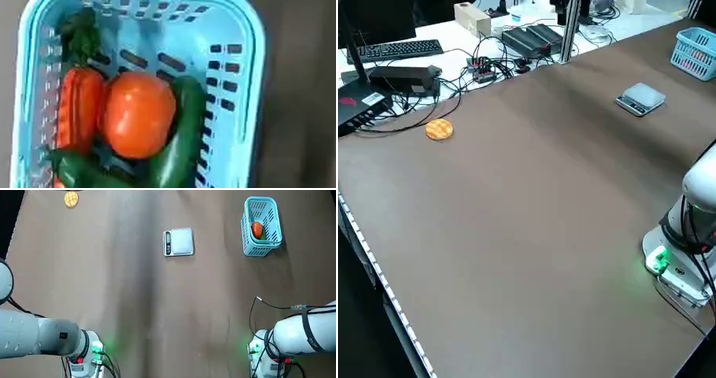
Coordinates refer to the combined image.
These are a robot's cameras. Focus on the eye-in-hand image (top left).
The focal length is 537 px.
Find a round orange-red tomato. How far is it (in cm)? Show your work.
Position in the image: (137, 114)
Edges: (127, 159), (150, 73)
Apparent span = sqrt((150 - 127)**2 + (159 - 73)**2) = 89 px
Real span ~ 8.8 cm
Depth = focal length * real span / apparent span = 537 * 8.8 / 89 = 53.1 cm
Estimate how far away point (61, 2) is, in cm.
45.4
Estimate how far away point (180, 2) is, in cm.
44.1
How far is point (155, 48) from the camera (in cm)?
58.0
